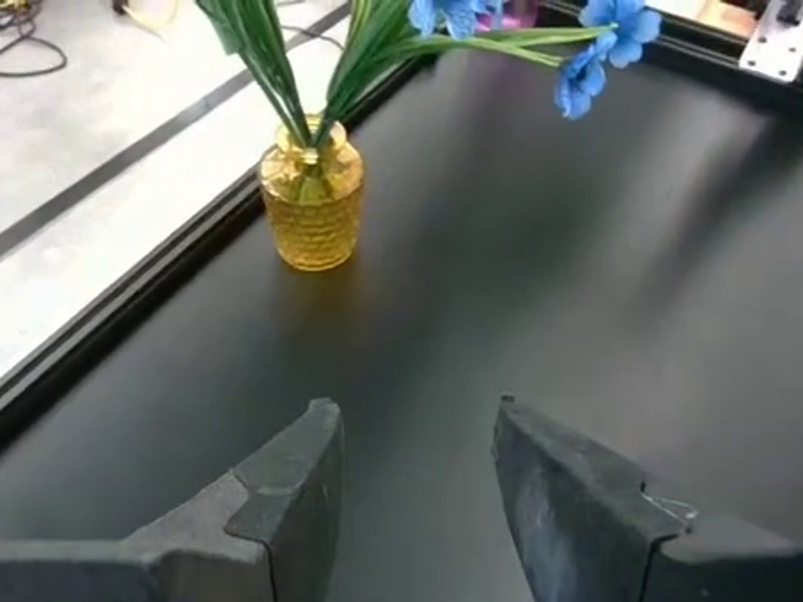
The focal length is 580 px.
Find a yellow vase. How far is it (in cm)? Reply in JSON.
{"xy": [312, 177], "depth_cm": 37.6}
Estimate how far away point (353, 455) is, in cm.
34.9
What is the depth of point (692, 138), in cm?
53.8
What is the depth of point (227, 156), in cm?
176.9
